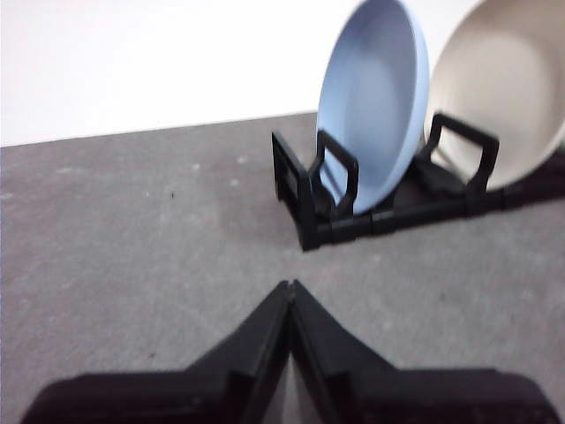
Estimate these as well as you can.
- Work out how far the gripper fingertips are from the rack at (x=327, y=208). A rough figure will do.
- 28cm
